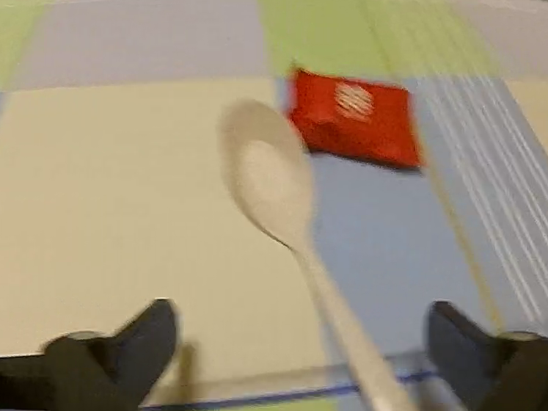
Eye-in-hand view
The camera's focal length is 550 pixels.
Q1. Verify: width of the red packet > 20 mm? True or false?
A1. True

Q2. What's your best estimate of how long the red packet is?
A2. Around 58 mm

Q3. Tell me the distance from the viewpoint to the white spoon.
A3. Around 243 mm

Q4. Tell me the distance from the viewpoint to the red packet.
A4. Around 242 mm

